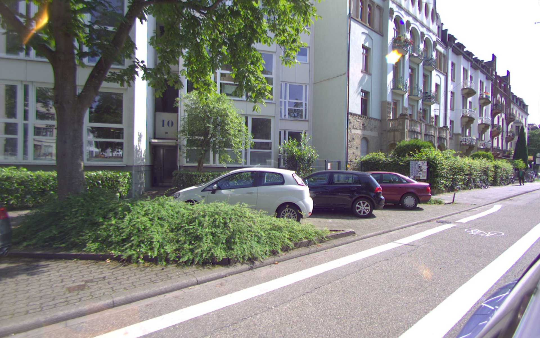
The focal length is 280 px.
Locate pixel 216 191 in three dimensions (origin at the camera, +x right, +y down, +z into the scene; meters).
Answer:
(-1.28, 0.64, 7.16)

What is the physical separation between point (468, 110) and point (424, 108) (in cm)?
1139

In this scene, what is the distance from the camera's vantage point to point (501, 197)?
14825 mm

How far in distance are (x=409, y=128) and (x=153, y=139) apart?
1915cm

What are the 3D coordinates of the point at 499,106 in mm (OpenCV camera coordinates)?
(38489, -9337, 46055)

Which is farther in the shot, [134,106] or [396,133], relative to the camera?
[396,133]

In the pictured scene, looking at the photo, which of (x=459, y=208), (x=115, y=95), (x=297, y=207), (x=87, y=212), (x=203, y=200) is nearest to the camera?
(x=87, y=212)

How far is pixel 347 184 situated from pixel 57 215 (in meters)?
8.67

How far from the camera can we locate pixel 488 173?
22.5 meters

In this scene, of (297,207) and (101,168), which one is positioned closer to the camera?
(297,207)

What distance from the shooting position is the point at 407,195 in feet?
35.3

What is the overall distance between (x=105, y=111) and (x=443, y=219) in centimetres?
1752

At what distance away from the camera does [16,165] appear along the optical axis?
1030cm

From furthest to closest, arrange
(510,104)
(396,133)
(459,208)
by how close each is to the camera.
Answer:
(510,104) > (396,133) > (459,208)

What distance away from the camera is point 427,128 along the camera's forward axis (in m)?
24.8

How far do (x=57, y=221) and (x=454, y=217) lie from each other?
10963 millimetres

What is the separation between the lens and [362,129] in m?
21.9

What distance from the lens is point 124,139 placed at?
11214 mm

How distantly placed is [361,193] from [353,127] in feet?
43.7

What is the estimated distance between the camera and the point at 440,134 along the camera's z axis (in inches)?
1051

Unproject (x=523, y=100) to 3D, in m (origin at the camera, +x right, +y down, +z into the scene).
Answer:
(59.14, -14.46, 64.17)

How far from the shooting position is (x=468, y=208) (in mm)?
11107

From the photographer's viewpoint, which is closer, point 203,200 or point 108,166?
point 203,200
